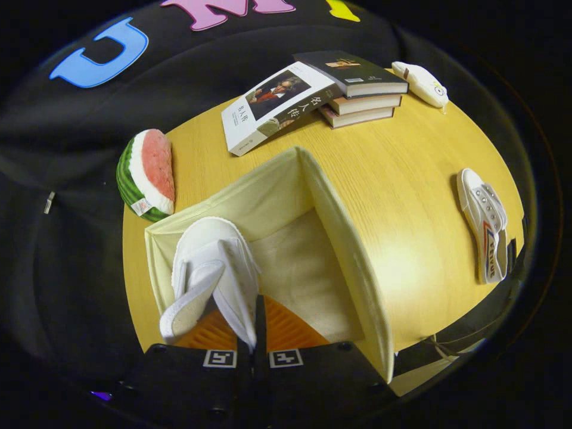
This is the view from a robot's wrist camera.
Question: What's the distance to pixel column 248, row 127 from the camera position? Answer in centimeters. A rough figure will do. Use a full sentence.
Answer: From where the picture was taken, pixel column 248, row 127 is about 34 centimeters away.

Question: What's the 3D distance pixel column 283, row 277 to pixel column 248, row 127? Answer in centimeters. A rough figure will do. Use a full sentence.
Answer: The segment joining pixel column 283, row 277 and pixel column 248, row 127 has a length of 32 centimeters.

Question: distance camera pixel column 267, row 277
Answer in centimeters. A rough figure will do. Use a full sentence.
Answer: From the lens, pixel column 267, row 277 is about 30 centimeters away.

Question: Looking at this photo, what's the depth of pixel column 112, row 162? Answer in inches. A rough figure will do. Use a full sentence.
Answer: The depth of pixel column 112, row 162 is 20 inches.

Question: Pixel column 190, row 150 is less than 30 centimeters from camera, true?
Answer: No.

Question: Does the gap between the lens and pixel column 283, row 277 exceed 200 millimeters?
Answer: Yes.

